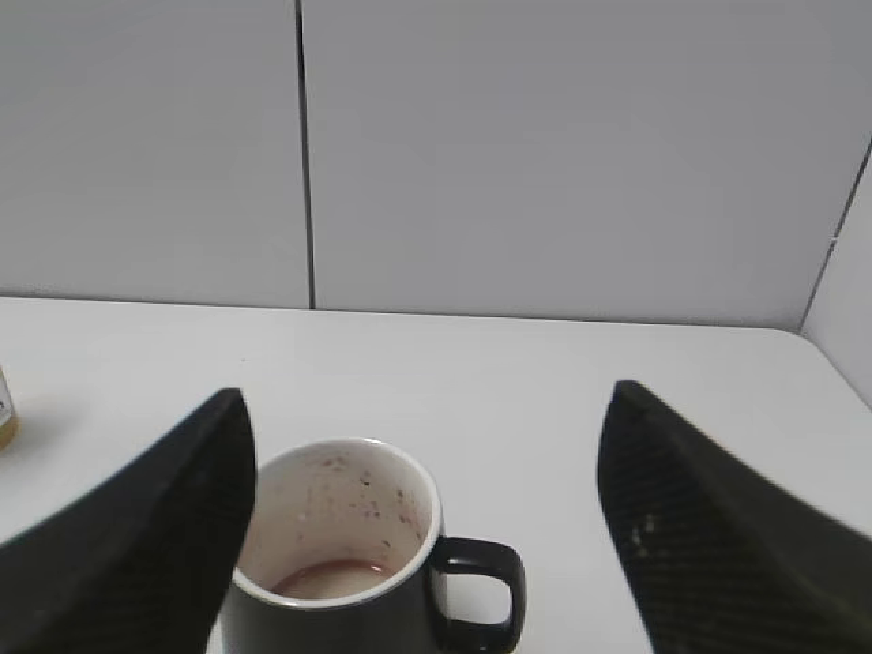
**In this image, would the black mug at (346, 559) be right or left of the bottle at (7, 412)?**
Right

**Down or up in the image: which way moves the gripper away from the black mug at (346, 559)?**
Up

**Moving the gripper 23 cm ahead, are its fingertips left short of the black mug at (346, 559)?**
Nope

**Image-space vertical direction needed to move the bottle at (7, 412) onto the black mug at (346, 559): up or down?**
Down

